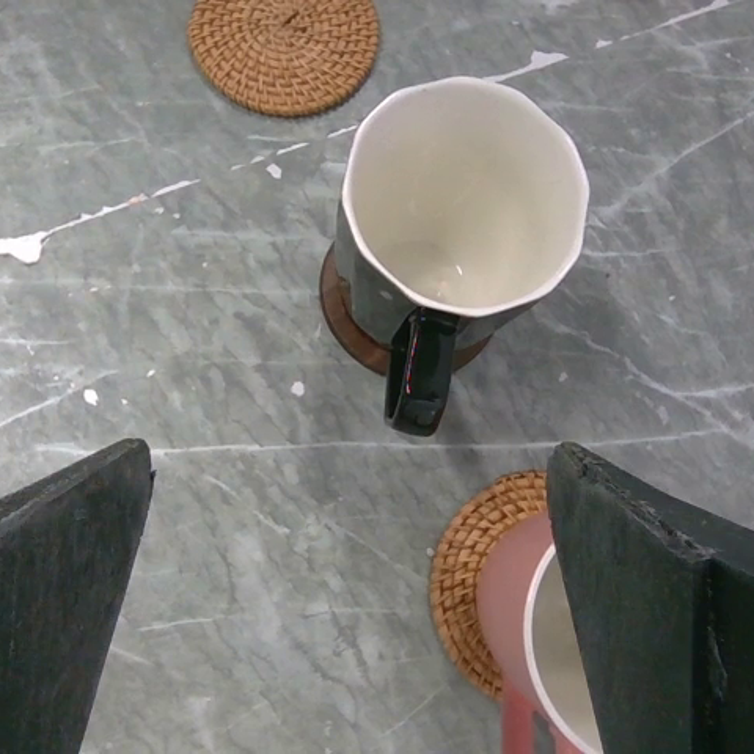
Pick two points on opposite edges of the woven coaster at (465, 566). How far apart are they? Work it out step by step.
True size ~ 8.8 cm
Opposite edges: (456, 666), (503, 476)
Size in pixels = sqrt((503 - 456)**2 + (666 - 476)**2) = 196 px
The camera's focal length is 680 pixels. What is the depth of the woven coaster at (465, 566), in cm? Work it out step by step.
Depth = focal length * true size / size in pixels = 680 * 8.8 / 196 = 30.5 cm
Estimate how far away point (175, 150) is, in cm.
34.1
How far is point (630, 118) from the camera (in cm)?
37.3
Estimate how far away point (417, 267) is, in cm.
34.2
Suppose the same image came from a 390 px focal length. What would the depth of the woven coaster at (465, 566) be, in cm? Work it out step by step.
Depth = focal length * true size / size in pixels = 390 * 8.8 / 196 = 17.5 cm
